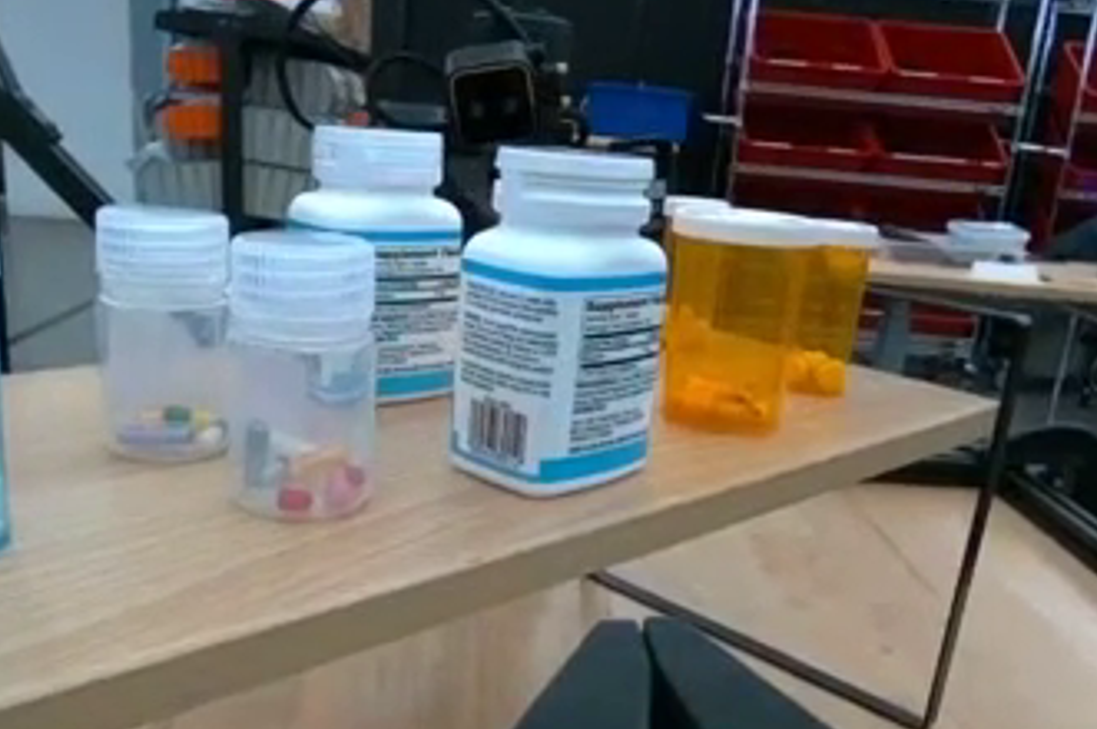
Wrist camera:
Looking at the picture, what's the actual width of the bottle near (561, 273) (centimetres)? 4.9
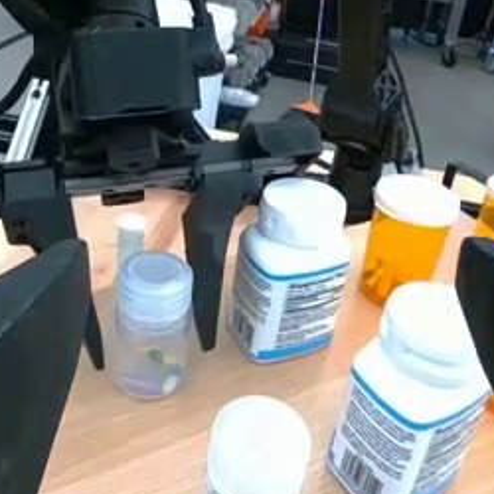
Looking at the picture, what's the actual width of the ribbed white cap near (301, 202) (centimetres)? 3.8
